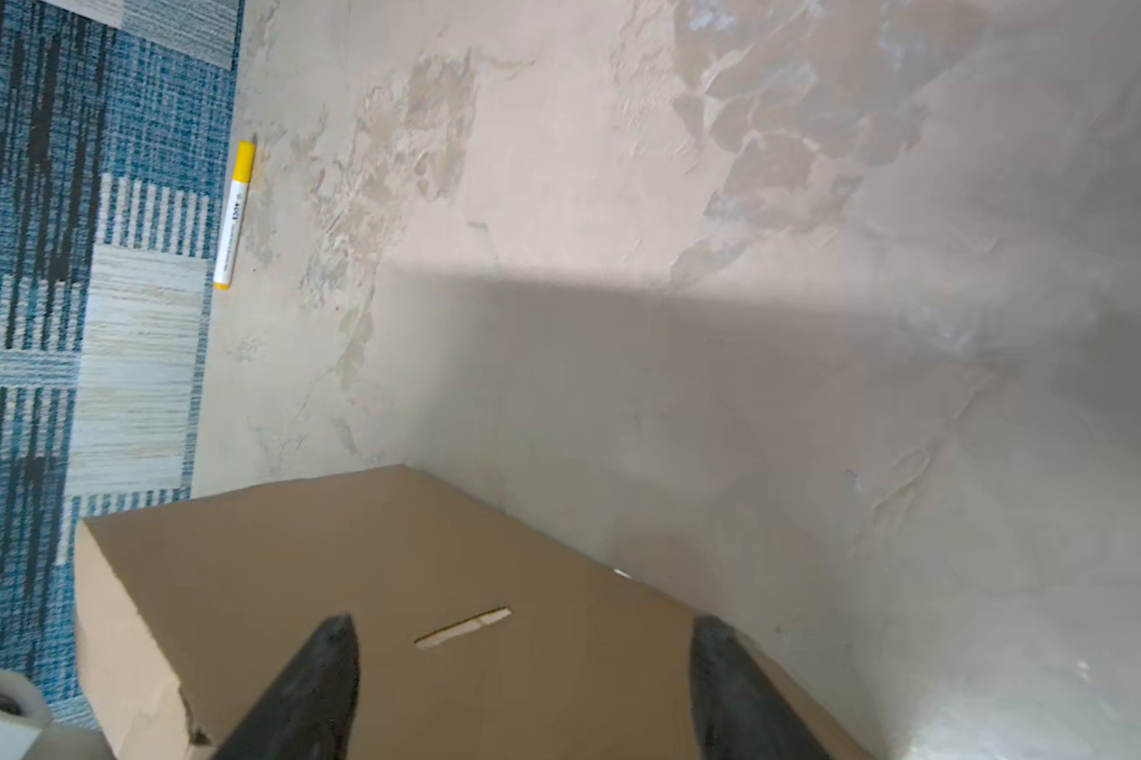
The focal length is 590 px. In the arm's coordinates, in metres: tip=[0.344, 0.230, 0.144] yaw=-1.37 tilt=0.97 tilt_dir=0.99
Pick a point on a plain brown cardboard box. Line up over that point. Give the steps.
Plain brown cardboard box: pixel (521, 739)
Spot straight below the gripper: (825, 547)
Gap right in the picture ~ -0.045 m
Gap up in the picture ~ -0.039 m
Picture right, in the arm's axes = (cos(yaw), sin(yaw)) = (cos(-1.37), sin(-1.37)) = (0.199, -0.980)
Picture up, in the arm's axes = (-sin(yaw), cos(yaw)) = (0.980, 0.199)
Move = gap right * picture right + gap up * picture up = -0.045 * (0.199, -0.980) + (-0.039) * (0.980, 0.199) = (-0.047, 0.036) m
Goal = tip + move = (0.344, 0.230) + (-0.047, 0.036) = (0.297, 0.266) m
Length of the move = sqrt((-0.047)**2 + 0.036**2) = 0.059 m
Lined up before the move (within 0.02 m)? 0.059 >= 0.02, so no
